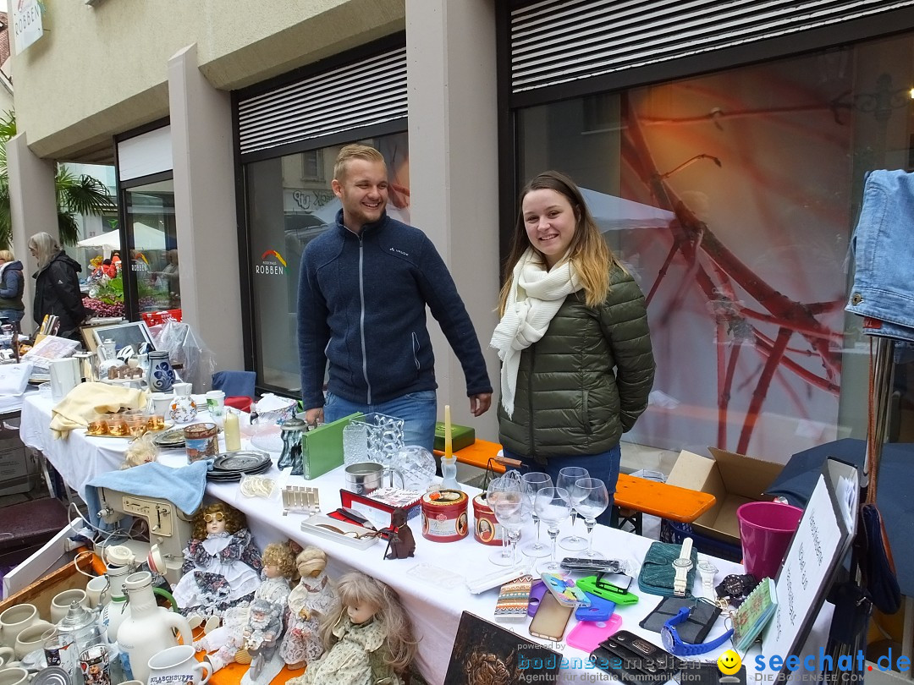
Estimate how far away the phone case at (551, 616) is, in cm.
135.4
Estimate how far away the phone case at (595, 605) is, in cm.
135.1
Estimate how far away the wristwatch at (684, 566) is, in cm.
146.0
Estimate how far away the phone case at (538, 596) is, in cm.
144.7
